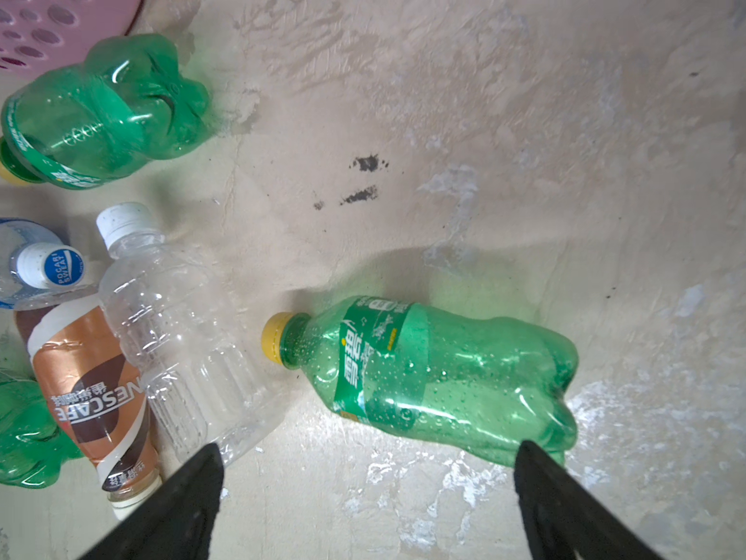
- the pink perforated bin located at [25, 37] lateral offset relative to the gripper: 20.4 cm left.
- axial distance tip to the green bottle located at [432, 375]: 4.2 cm.
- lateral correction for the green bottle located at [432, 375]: Right.
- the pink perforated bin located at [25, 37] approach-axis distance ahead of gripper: 17.8 cm.
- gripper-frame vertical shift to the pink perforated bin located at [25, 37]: 12.4 cm up.
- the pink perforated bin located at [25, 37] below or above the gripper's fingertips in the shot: Above.
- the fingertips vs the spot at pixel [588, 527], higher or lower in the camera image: Higher.
